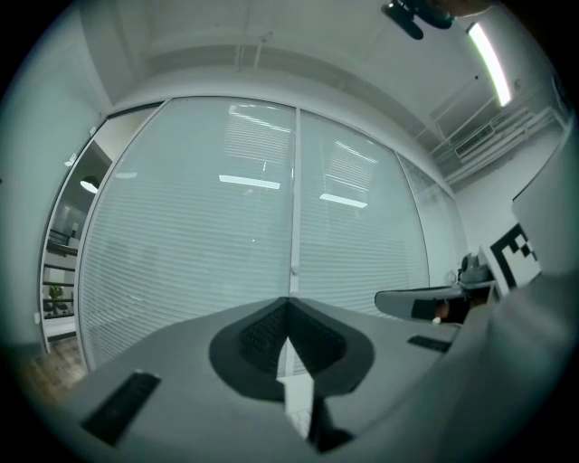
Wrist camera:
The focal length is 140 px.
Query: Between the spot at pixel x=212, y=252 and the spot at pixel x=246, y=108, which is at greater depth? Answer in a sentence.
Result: The more distant is the spot at pixel x=246, y=108.
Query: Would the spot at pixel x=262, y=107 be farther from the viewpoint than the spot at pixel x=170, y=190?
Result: Yes
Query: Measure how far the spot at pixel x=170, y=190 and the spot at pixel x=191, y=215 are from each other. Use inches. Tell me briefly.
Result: approx 4.5 in
